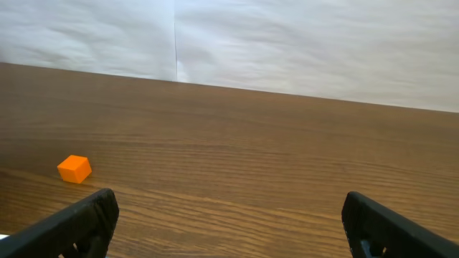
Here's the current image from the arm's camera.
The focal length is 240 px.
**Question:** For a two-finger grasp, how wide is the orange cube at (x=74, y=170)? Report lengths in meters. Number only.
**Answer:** 0.041

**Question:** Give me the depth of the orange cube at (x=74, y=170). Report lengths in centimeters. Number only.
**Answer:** 30.8

